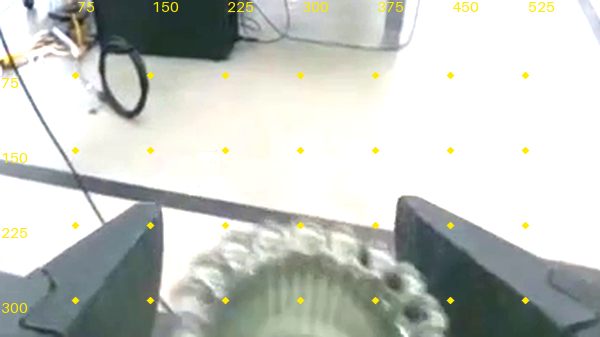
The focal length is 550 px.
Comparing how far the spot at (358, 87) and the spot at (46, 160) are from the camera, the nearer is the spot at (46, 160).
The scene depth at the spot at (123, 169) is 1.78 m.
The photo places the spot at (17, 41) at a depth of 2.43 m.
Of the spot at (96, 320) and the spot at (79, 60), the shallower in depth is the spot at (96, 320).
